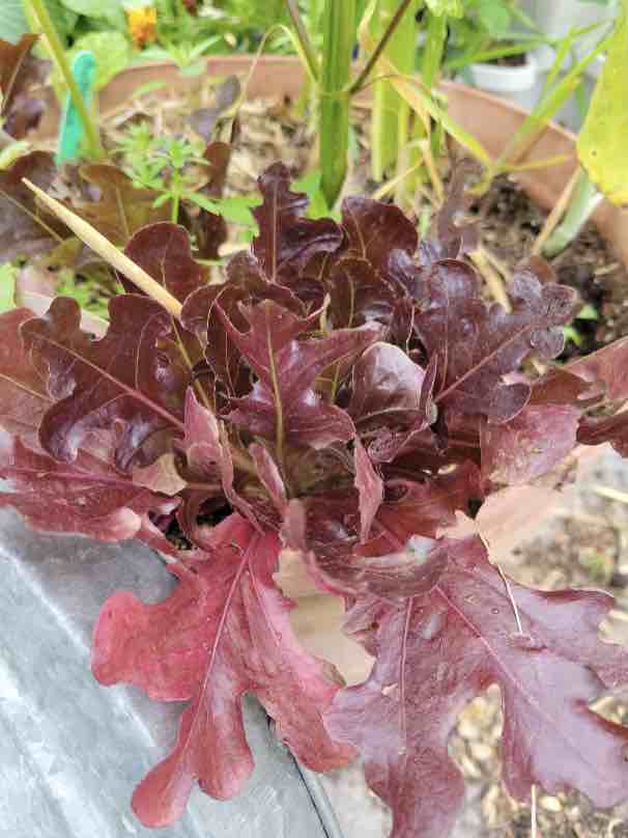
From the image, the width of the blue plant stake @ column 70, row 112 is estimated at 1.4cm.
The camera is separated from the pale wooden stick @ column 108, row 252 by 63.5cm.
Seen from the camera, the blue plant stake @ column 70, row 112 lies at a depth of 80.8cm.
